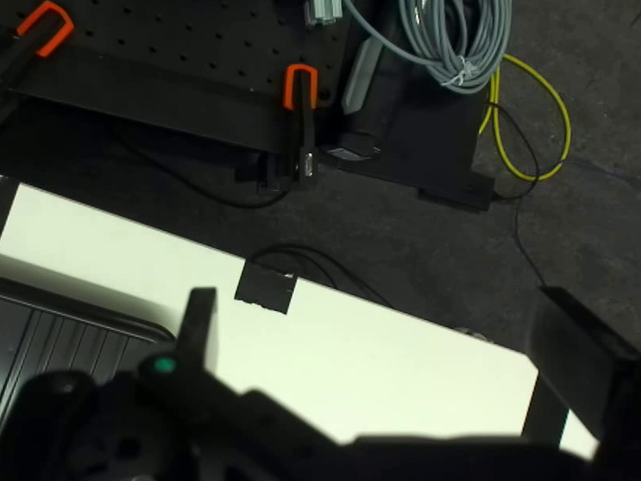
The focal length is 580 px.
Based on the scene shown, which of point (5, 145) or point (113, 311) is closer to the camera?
point (113, 311)

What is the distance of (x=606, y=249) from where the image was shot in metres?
1.54

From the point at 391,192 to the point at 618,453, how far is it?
1247 mm

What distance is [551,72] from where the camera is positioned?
4.740 feet

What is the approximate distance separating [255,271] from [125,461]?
36.6 cm

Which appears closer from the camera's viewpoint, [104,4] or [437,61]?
[104,4]

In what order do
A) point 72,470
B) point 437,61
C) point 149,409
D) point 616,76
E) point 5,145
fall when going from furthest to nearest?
point 616,76, point 5,145, point 437,61, point 149,409, point 72,470

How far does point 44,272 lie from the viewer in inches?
16.41

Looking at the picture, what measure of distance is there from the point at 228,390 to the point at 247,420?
12 mm

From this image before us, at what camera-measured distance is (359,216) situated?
1.30 m

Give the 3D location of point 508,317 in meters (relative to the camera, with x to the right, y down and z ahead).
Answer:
(0.447, 0.184, 1.449)

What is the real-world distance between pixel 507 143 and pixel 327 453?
55.85 inches

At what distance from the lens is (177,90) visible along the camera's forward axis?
0.46m

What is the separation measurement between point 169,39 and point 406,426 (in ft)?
1.30

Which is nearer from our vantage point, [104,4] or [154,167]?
[104,4]

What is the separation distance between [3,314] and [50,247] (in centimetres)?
5.8

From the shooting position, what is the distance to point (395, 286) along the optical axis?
1.34 m

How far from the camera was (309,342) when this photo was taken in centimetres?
50.0

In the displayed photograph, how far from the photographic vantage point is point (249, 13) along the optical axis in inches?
18.71

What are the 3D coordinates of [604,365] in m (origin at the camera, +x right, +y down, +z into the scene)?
(0.061, 0.027, 0.133)

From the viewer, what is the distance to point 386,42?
0.49m

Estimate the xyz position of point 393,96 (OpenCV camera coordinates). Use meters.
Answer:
(0.062, -0.125, 0.510)

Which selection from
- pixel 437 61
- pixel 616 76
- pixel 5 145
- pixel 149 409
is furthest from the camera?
pixel 616 76
